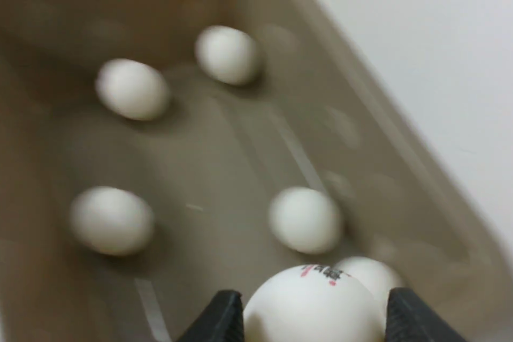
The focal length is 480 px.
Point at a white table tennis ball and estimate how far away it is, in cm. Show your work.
Position in the image: (110, 215)
Edges: (104, 253), (119, 189)
Span in the image = √((119 - 104)² + (253 - 189)²) = 66 px
Real span ≈ 3.9 cm
Distance from the camera = focal length × real span / span in the image = 480 × 3.9 / 66 = 28.4 cm
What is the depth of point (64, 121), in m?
0.351
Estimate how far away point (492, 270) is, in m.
0.217
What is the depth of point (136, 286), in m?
0.295
